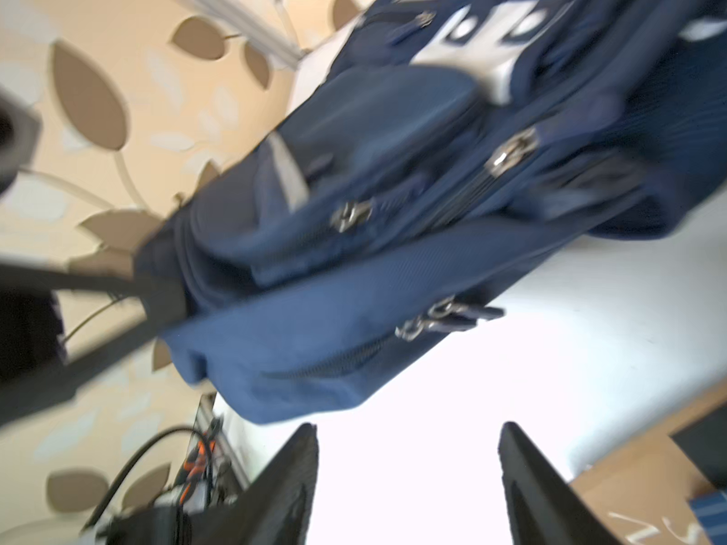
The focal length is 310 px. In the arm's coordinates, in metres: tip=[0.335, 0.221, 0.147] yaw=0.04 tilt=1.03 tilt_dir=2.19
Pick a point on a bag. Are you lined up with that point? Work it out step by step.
Bag: at (493, 182)
Spot straight below the gripper: (550, 405)
Offset right in the picture ≈ 0.026 m (measured parallel to the ground, though from here the point appears left of the landing spot)
Offset up in the picture ≈ 0.090 m
Picture right, in the arm's axes = (cos(yaw), sin(yaw)) = (cos(0.04), sin(0.04)) = (0.999, 0.040)
Picture up, in the arm's axes = (-sin(yaw), cos(yaw)) = (-0.040, 0.999)
Move = offset right × picture right + offset up × picture up = 0.026 × (0.999, 0.040) + 0.090 × (-0.040, 0.999) = (0.022, 0.091) m
Target = tip + move = (0.335, 0.221) + (0.022, 0.091) = (0.357, 0.312) m
Length of the move = √(0.022² + 0.091²) = 0.094 m
Lined up (within 0.02 m)? 0.094 ≥ 0.02, so no
